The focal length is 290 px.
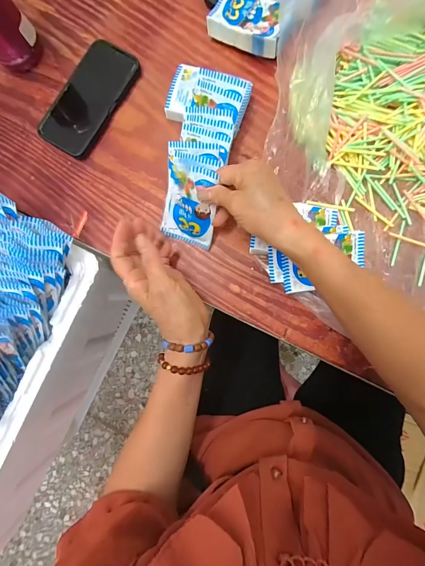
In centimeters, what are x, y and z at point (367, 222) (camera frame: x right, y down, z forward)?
(20.5, -7.9, 37.8)

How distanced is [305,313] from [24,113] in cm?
49.8

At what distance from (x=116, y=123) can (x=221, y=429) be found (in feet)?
1.532

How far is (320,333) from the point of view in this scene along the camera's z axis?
374mm

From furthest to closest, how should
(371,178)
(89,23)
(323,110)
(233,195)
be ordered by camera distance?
(89,23), (371,178), (323,110), (233,195)

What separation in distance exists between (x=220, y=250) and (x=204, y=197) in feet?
0.261

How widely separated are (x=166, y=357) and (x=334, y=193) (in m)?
0.302

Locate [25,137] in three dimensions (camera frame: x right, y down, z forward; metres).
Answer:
(-0.274, -0.215, 0.421)

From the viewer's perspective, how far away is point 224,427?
1.361 feet

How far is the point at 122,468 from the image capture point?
12.29 inches

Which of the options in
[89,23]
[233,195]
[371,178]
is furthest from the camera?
[89,23]

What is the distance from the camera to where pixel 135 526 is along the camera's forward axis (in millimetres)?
244

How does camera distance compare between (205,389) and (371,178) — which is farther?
(205,389)

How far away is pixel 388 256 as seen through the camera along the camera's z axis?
37.4 centimetres

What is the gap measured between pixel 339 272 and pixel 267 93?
294 mm

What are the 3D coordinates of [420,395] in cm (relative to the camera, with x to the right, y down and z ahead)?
(19.1, 10.3, 26.2)

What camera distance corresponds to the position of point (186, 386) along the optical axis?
0.315 metres

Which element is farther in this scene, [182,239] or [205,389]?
[205,389]

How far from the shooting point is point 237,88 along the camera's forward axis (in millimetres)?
356

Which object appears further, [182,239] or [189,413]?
[182,239]

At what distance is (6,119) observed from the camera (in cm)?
42.4

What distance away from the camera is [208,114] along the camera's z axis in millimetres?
361

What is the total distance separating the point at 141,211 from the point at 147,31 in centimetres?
27.2
